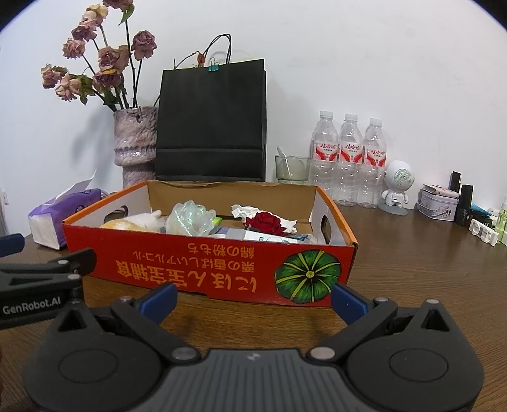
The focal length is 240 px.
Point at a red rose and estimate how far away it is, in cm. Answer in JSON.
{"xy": [266, 223], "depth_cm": 32.7}
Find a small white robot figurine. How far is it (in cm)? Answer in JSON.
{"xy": [398, 179], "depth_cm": 49.5}
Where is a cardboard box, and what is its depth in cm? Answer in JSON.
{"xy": [229, 269], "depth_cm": 21.0}
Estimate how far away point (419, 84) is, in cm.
44.4
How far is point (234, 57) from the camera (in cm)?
50.5
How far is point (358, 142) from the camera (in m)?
0.502
